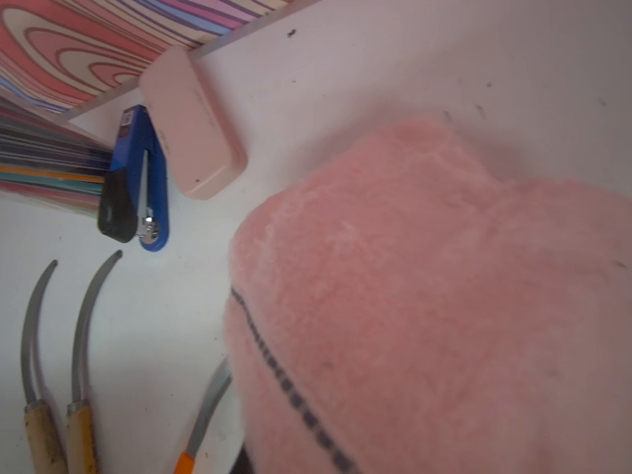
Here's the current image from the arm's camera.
Between the spot at (191, 382) and the spot at (87, 296), which is nearer the lens?
Of the spot at (87, 296) and the spot at (191, 382), the one in front from the camera's view is the spot at (191, 382).
How far does the camera sit from the spot at (222, 34)?
From where the picture was taken, the spot at (222, 34) is about 324mm away.
What depth would a depth sensor at the camera report for the spot at (320, 62)?
The spot at (320, 62) lies at roughly 271mm from the camera.
